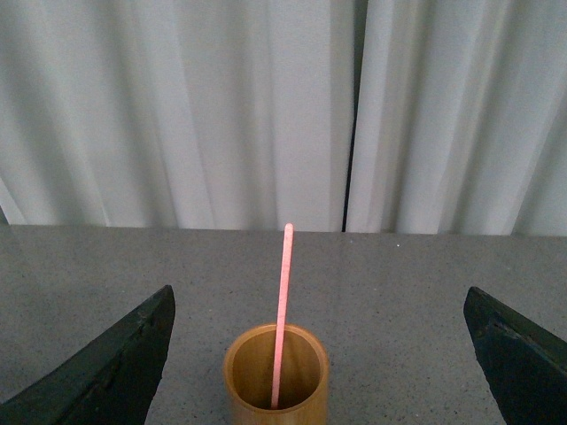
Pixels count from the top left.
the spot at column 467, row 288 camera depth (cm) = 52.1
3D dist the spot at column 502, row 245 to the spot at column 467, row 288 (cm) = 15.3
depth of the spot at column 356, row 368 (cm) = 40.5
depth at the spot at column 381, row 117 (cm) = 53.9
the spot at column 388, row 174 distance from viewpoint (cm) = 61.8
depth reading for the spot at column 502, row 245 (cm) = 61.1
